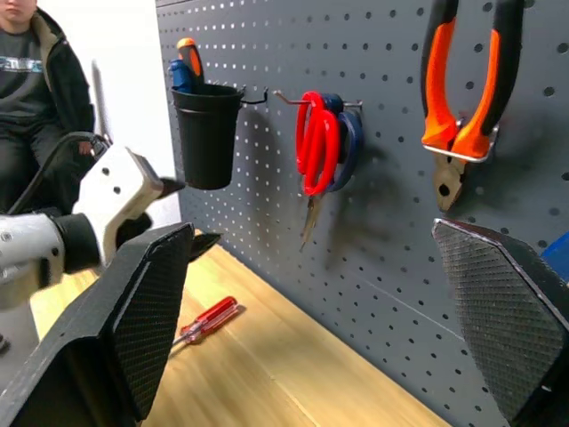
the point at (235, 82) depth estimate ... 47.8 centimeters
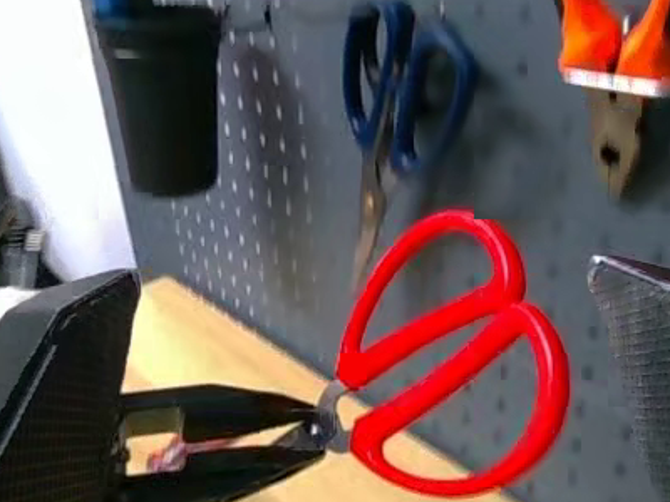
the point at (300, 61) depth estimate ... 42.6 centimeters
